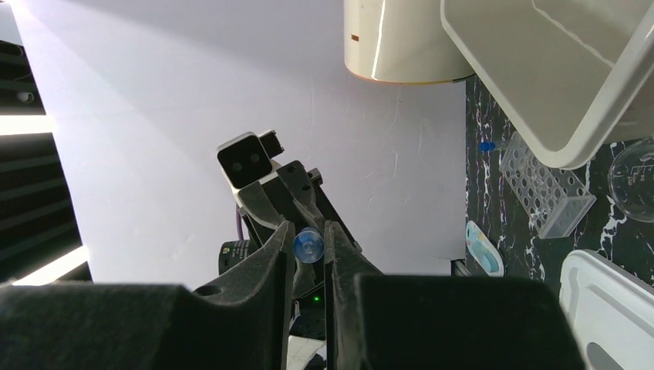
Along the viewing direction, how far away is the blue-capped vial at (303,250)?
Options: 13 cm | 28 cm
13 cm
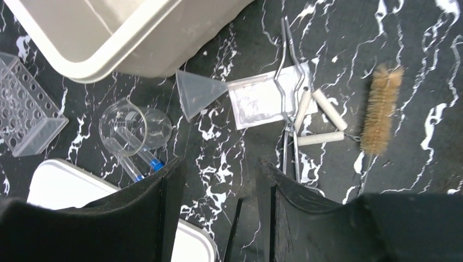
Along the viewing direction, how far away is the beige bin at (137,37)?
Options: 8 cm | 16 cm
16 cm
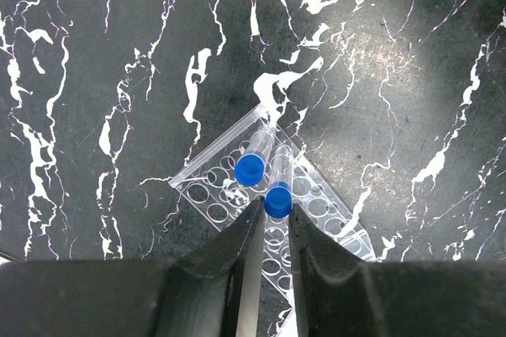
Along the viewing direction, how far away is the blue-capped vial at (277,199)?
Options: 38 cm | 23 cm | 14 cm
14 cm
